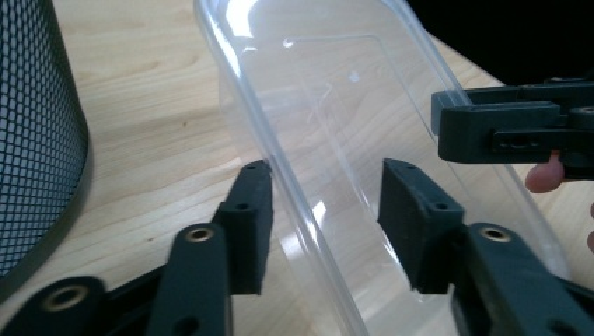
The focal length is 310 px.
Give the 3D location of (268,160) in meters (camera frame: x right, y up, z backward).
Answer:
(-0.010, 0.003, -0.110)

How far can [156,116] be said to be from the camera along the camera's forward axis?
0.663ft

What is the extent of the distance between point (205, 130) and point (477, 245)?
0.589ft

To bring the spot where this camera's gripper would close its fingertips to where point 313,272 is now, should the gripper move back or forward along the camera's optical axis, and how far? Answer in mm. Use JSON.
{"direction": "forward", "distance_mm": 44}

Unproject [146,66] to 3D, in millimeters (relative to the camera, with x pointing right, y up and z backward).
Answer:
(-115, 78, -231)

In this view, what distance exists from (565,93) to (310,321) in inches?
6.16

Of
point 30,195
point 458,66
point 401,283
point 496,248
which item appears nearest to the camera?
point 496,248

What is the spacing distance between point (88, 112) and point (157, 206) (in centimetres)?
8.2

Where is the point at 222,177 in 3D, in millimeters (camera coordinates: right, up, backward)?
(-46, -5, -187)

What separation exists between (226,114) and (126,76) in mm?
78

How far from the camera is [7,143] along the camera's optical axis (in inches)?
4.12

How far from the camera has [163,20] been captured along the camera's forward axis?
0.276m

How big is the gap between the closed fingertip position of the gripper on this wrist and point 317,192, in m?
0.086

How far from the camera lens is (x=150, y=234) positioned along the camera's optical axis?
15.4 centimetres

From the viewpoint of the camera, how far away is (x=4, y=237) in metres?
0.115

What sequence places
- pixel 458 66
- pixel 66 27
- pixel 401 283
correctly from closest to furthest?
pixel 401 283 → pixel 66 27 → pixel 458 66

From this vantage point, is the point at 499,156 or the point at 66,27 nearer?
the point at 499,156

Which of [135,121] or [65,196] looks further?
[135,121]

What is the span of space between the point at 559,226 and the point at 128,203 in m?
0.315

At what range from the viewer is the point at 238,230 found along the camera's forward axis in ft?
0.246

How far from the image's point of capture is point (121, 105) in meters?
0.200

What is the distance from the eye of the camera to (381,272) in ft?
0.581

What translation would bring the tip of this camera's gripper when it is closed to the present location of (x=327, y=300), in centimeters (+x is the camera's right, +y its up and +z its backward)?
(0.6, -6.0, -4.1)

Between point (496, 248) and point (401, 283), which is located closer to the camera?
point (496, 248)

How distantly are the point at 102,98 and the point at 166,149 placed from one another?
59mm

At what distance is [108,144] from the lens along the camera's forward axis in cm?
17.9

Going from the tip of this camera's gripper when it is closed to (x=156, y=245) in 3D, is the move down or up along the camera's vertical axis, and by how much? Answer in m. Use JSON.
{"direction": "down", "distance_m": 0.031}
